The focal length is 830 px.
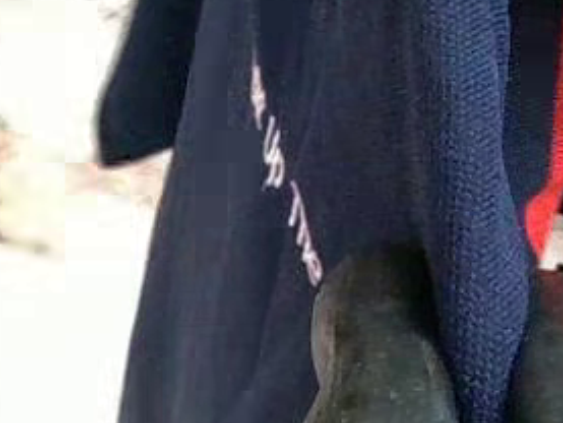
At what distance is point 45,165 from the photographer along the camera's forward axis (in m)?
1.19

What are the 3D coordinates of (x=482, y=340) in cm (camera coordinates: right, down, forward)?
(1.7, 1.1, 6.8)

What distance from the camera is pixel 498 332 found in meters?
0.07

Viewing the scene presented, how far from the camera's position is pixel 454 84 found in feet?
0.24

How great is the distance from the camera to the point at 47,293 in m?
1.05

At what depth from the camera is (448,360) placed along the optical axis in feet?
0.23

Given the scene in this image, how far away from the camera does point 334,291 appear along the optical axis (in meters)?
0.08

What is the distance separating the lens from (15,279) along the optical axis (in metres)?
1.05

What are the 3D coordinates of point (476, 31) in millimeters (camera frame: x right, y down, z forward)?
(17, -16, 73)

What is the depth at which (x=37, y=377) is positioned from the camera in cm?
97.1

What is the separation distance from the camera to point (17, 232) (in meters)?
1.10
